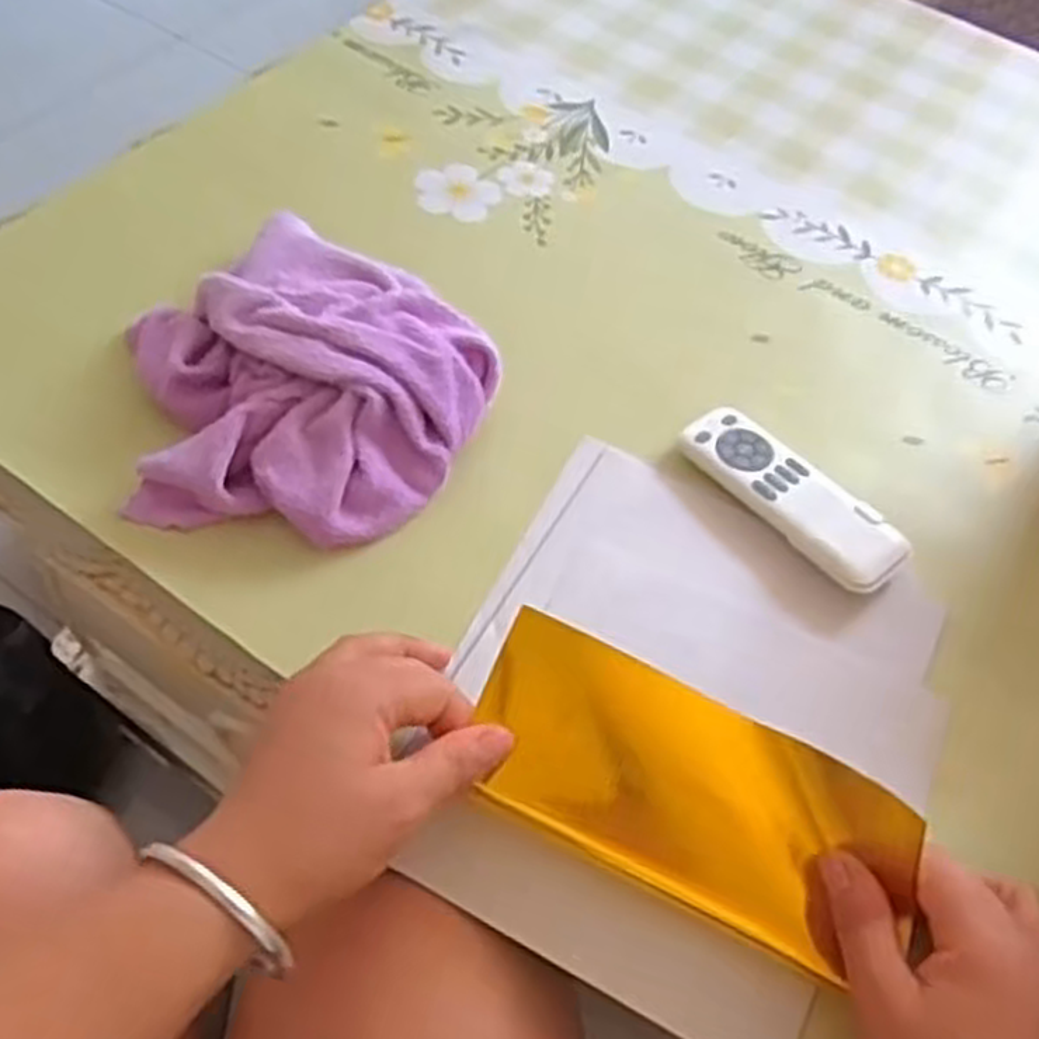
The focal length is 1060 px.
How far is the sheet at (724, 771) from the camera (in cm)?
42.3
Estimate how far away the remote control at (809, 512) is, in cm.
54.5
